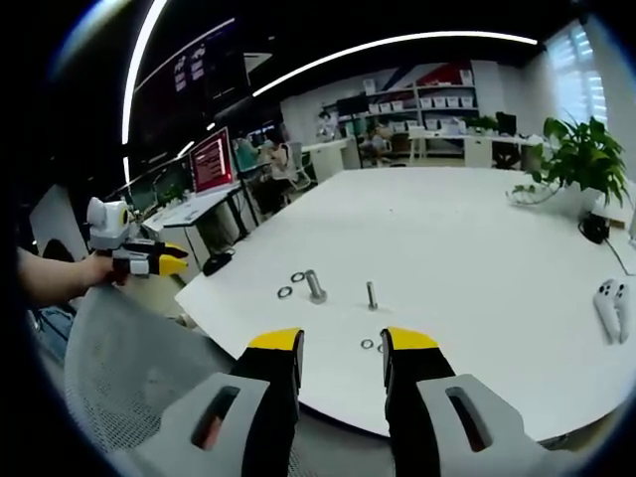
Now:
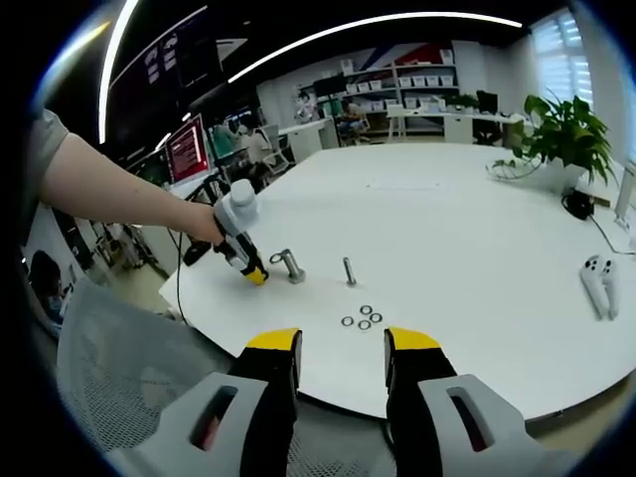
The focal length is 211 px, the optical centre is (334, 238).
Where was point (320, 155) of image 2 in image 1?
[342, 176]
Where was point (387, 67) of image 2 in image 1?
[408, 87]
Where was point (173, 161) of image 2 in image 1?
[196, 171]
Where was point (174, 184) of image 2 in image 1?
[196, 193]
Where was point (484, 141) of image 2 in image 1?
[503, 164]
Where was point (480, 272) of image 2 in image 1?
[497, 300]
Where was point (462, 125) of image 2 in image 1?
[482, 148]
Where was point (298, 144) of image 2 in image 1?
[320, 162]
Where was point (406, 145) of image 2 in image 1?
[427, 168]
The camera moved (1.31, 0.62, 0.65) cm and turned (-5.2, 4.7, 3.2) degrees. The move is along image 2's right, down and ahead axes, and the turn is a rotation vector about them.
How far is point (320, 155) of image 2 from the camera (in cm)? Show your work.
Same point in image 1: (342, 176)
Lens distortion: small
Without the rotation = (342, 176) rotated by (5.2, -4.7, -3.2) degrees = (321, 155)
Shift in x = 321 − 320 = 1 px, too small to triangulate
Depth by eye ≈ 117.0 cm
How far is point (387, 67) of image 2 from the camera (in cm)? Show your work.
Same point in image 1: (408, 87)
Lens distortion: too large to triangulate
Depth by eye ≈ 375.2 cm
